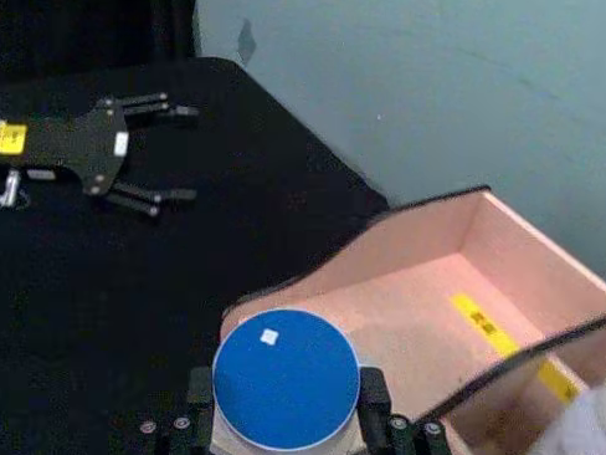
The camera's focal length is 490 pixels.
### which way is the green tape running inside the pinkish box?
The tape is yellow, not green.

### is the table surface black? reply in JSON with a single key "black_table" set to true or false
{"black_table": true}

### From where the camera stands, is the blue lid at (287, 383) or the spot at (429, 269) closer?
the blue lid

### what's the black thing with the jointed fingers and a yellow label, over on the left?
It's another robot gripper.

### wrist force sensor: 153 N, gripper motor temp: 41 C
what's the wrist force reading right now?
The wrist force sensor reads 153 N.

